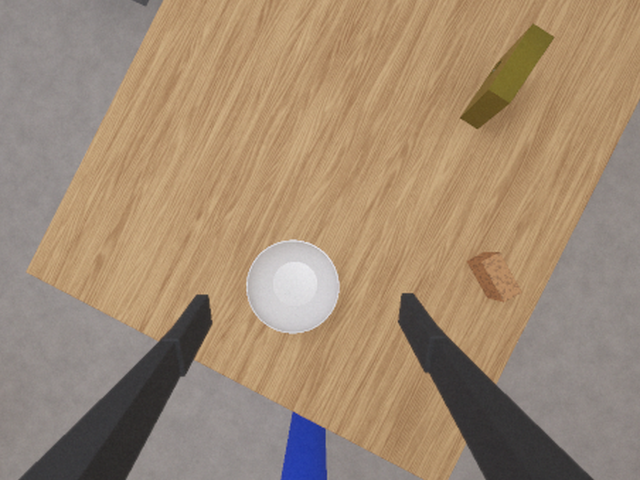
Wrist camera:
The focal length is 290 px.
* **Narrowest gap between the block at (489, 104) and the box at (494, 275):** 0.160 metres
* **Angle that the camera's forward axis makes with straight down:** 3°
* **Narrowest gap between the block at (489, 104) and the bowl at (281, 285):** 0.249 metres
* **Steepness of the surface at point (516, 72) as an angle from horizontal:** 0°
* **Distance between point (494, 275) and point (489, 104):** 0.196 metres
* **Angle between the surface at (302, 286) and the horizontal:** 0°
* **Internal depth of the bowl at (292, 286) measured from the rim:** 0.034 metres
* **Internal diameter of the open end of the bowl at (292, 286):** 0.108 metres
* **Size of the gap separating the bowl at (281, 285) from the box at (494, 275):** 0.169 metres
